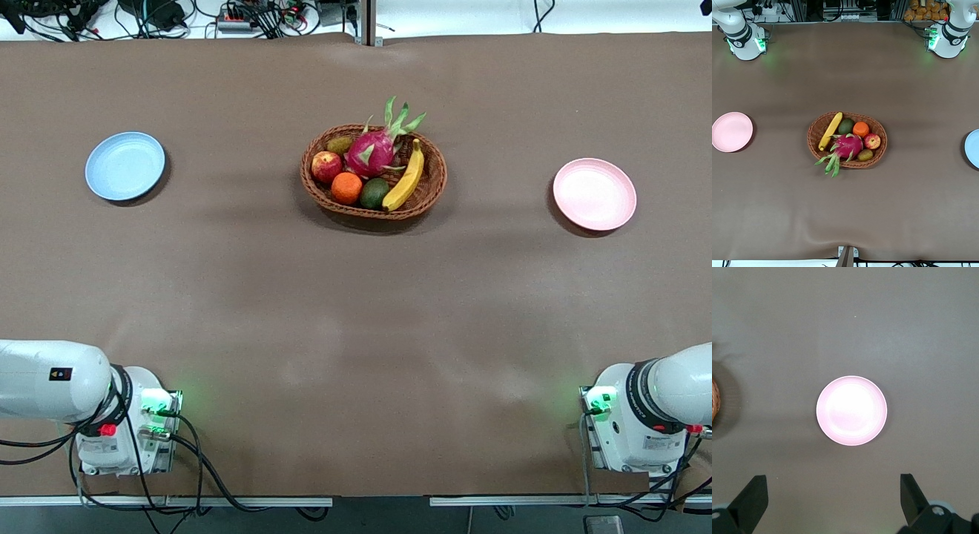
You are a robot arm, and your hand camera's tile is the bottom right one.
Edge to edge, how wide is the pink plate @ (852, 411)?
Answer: 19.9 cm.
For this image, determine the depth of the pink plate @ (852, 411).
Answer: 64.9 cm.
